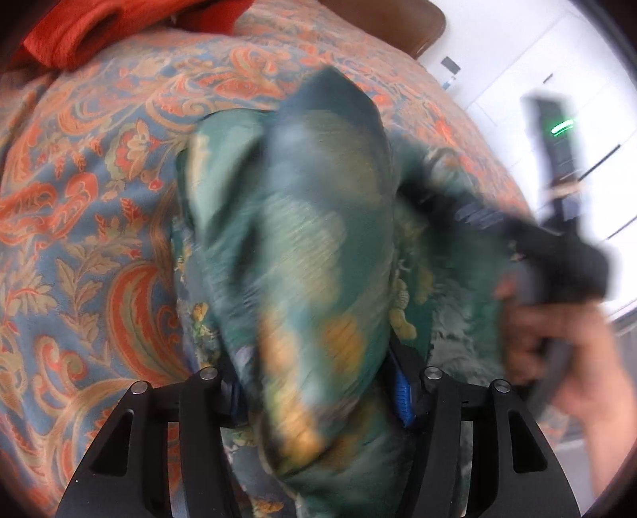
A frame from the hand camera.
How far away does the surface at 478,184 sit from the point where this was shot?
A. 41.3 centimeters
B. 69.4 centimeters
A. 41.3 centimeters
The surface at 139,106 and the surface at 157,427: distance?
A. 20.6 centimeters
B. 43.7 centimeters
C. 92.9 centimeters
A. 20.6 centimeters
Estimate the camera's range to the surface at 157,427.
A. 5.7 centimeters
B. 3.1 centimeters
A. 5.7 centimeters
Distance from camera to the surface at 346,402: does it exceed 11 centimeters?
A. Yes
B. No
B. No
